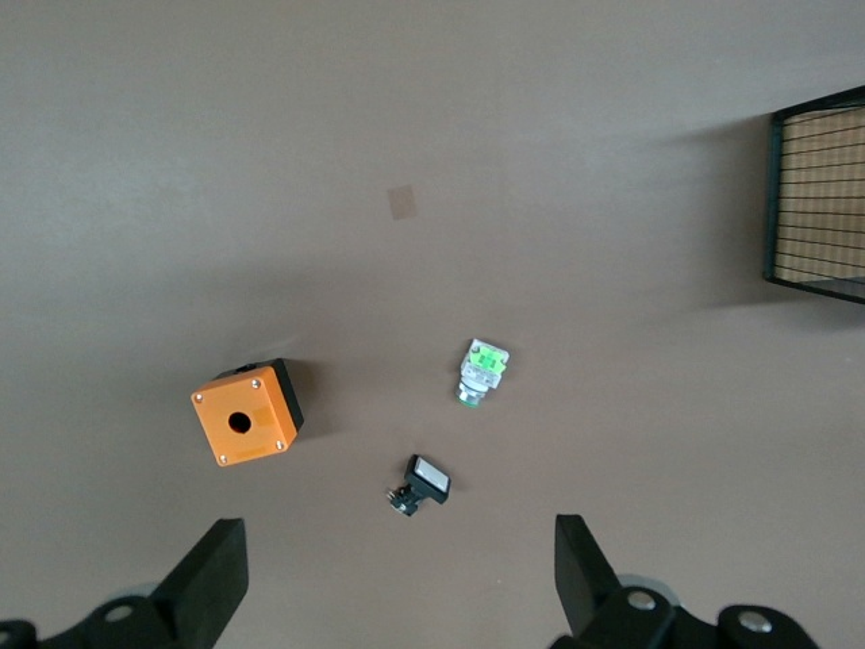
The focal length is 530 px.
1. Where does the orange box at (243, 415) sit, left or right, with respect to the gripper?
left
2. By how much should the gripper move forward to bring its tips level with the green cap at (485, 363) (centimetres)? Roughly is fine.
35 centimetres
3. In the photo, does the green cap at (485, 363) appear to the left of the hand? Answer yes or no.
no
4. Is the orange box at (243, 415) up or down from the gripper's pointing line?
down
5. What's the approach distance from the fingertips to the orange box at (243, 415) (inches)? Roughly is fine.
13 inches
